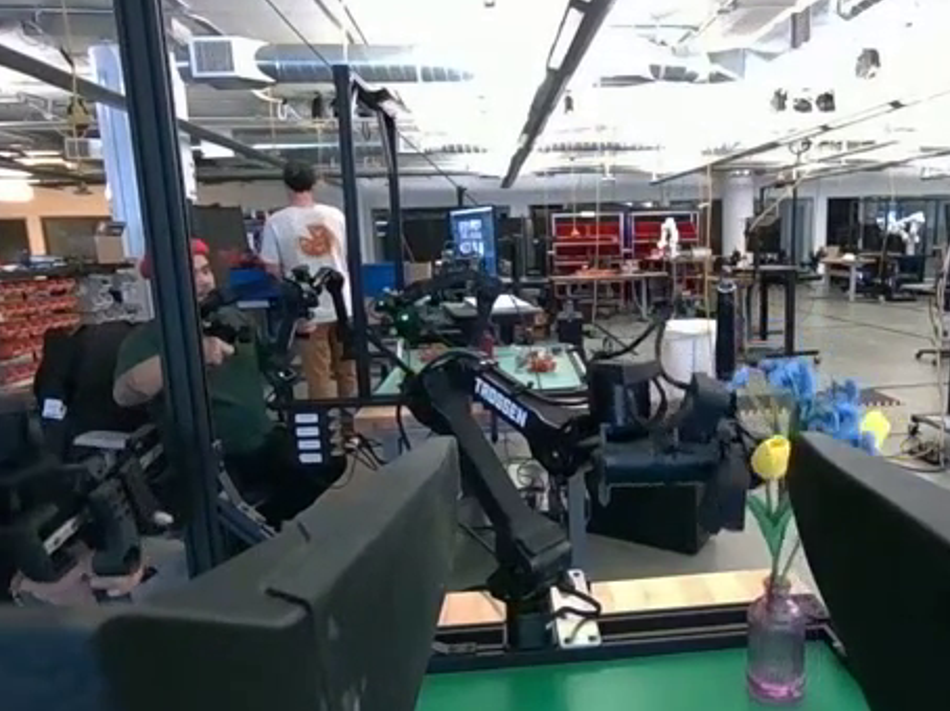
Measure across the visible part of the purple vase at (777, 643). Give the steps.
Actual size ≈ 6.0 cm
Edges: (748, 643), (804, 643)
Size in pixels = 804 − 748 = 56 px
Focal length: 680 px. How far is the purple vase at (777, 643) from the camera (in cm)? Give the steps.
Distance from the camera = focal length × actual size ÷ size in pixels = 680 × 6.0 ÷ 56 = 72.9 cm
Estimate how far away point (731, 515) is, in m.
0.646
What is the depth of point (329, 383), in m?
2.405
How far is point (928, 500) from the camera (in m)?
0.079
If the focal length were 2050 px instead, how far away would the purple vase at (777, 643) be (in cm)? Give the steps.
Distance from the camera = focal length × actual size ÷ size in pixels = 2050 × 6.0 ÷ 56 = 219.6 cm
